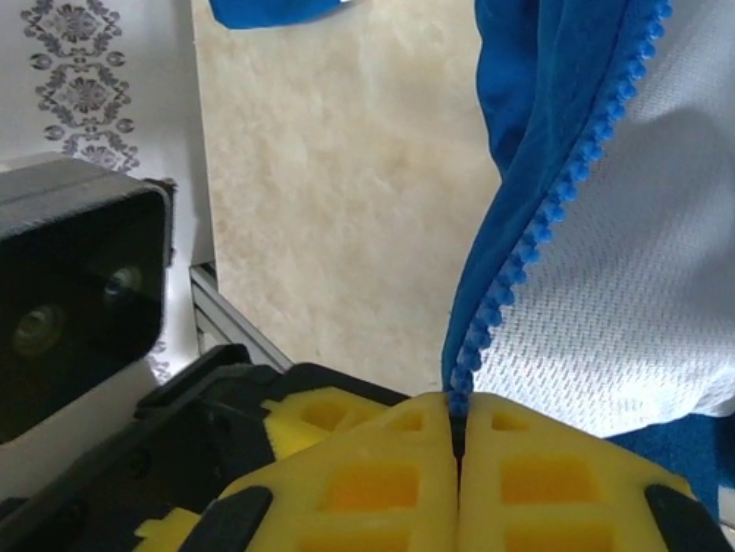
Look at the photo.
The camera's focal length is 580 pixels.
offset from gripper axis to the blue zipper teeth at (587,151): Right by 0.02 metres, up by 0.04 metres.
